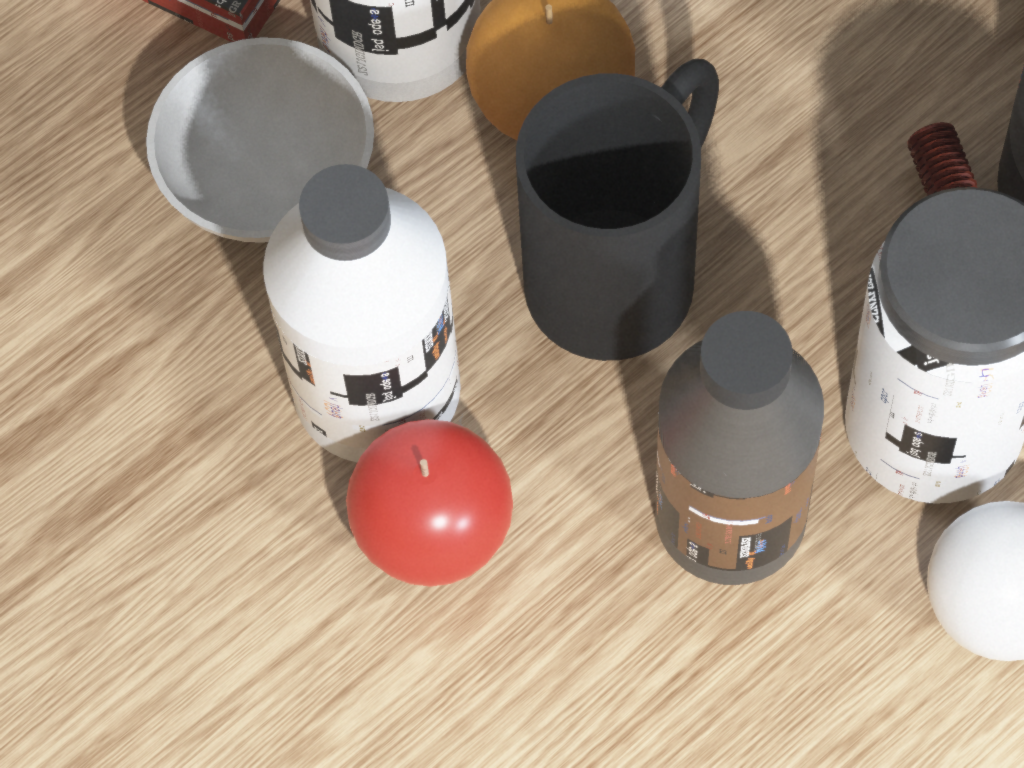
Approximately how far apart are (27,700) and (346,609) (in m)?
0.121

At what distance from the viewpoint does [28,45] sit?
1187 mm

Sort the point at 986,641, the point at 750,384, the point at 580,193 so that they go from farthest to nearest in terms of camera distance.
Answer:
the point at 580,193 > the point at 986,641 > the point at 750,384

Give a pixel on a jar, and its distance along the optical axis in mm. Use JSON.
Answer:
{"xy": [943, 349], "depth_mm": 975}

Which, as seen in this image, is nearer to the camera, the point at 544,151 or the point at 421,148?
the point at 544,151

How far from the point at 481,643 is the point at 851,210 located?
0.227 metres

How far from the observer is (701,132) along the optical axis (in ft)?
3.665

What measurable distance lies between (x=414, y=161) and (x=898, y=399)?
0.240m

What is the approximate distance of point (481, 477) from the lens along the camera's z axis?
1049 mm

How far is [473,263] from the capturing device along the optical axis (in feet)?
3.740

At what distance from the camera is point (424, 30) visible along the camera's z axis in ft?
3.694

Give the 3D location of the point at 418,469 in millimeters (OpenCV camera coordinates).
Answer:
(-33, 30, 1045)

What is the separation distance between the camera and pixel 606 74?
1053 millimetres

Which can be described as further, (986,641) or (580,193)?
(580,193)

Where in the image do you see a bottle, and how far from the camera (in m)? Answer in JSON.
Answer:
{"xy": [737, 451], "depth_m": 0.983}

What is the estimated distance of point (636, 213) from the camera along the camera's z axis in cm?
114.1

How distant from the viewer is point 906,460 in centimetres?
105.9

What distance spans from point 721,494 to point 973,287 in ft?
0.363

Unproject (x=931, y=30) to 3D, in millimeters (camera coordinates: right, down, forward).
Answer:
(168, -141, 1176)
